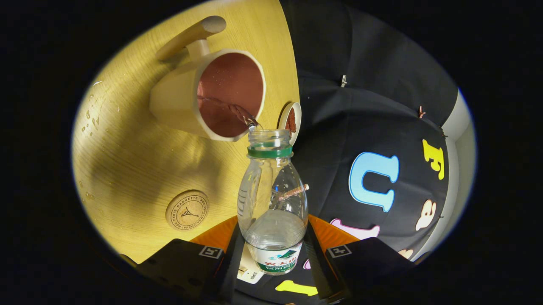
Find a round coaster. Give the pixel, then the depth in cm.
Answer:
[187,210], 19.9 cm

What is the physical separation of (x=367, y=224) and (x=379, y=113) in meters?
0.818

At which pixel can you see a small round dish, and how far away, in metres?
[291, 120], 0.591 metres

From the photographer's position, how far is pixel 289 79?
0.552m

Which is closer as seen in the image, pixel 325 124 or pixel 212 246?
pixel 212 246

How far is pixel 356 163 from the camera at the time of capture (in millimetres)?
615

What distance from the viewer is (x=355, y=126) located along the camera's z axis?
0.717m

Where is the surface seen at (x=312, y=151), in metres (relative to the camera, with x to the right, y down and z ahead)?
(0.194, -0.040, 0.700)

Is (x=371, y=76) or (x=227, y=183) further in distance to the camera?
(x=371, y=76)

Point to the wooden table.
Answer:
(127, 161)

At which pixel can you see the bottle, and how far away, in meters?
(272, 203), 0.096 meters

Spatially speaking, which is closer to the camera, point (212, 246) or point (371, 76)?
point (212, 246)

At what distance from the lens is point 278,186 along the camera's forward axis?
0.098 meters

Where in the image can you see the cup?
[211,95]

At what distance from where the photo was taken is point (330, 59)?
64.0 centimetres

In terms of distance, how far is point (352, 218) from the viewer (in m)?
0.503

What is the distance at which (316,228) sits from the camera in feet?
0.351

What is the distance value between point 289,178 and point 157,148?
0.169m

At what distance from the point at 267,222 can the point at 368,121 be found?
919mm

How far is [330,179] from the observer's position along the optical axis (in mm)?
610

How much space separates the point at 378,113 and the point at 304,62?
65.3 cm

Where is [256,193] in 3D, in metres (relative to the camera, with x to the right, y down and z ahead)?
(-0.014, 0.030, 0.098)
